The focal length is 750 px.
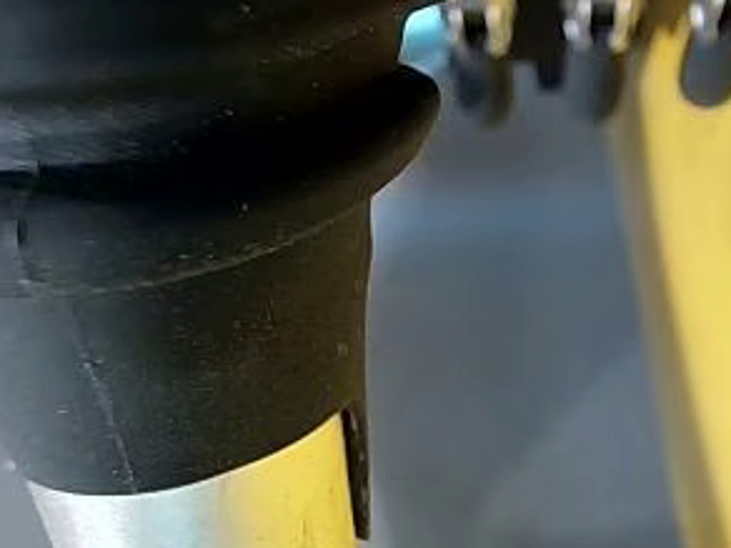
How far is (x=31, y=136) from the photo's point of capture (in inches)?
2.35

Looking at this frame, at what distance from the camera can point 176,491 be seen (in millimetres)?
82

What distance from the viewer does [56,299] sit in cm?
6.6

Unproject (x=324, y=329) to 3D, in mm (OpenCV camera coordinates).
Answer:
(-4, 5, 79)

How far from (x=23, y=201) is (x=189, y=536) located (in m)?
0.042

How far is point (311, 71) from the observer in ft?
0.214

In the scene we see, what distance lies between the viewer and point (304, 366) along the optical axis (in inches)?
3.14

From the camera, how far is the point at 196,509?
0.276ft

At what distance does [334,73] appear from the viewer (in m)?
0.067

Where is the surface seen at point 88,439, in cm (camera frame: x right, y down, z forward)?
(-2.5, 1.5, 7.8)

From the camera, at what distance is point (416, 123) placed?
0.073 m

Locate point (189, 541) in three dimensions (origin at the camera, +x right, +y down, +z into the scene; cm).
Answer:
(-1.8, 2.8, 8.7)

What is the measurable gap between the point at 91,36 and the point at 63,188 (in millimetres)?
13

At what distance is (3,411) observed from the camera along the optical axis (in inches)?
3.06
